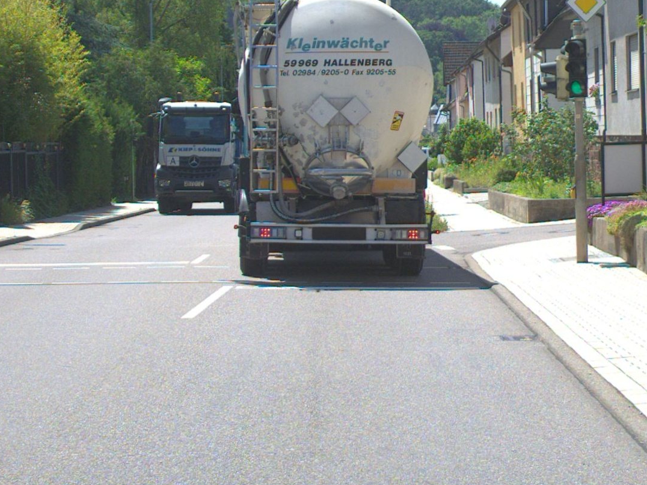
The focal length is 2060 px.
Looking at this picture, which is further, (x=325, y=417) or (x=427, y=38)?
(x=427, y=38)

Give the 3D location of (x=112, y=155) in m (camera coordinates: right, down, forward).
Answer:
(-6.51, -2.66, 63.63)

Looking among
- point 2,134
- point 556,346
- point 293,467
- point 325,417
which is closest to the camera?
point 293,467

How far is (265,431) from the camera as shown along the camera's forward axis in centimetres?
1168

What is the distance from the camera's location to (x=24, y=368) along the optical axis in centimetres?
1549

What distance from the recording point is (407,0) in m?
26.3

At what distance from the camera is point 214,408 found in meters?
12.8

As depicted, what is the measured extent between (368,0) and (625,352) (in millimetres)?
10934

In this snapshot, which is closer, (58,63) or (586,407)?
(586,407)

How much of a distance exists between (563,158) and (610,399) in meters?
35.1

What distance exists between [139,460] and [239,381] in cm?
371

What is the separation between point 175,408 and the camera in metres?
12.8

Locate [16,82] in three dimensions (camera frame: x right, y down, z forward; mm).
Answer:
(-7800, -4056, 52572)

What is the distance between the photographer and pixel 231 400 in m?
13.3

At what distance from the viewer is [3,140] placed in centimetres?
5114

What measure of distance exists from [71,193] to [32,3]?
517cm

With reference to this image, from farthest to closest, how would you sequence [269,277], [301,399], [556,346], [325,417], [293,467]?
[269,277], [556,346], [301,399], [325,417], [293,467]

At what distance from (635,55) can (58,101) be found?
1475cm

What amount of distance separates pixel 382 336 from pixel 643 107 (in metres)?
31.4

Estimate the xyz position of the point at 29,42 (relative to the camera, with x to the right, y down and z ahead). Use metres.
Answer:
(-7.70, -5.19, 54.05)

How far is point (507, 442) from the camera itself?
1130cm

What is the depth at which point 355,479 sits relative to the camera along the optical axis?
991cm

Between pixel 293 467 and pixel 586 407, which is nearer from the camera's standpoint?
pixel 293 467
